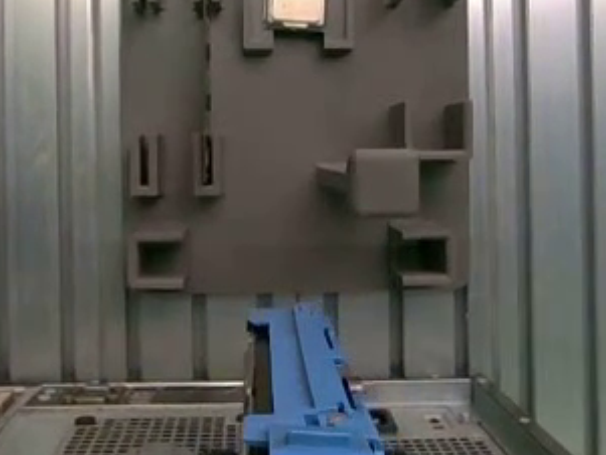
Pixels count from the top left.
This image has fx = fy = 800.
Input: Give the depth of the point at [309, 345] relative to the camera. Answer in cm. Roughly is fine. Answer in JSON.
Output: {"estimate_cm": 21}
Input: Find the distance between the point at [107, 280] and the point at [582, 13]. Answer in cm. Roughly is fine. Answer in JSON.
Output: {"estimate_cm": 33}
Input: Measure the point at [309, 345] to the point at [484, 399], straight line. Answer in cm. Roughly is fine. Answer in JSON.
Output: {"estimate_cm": 28}
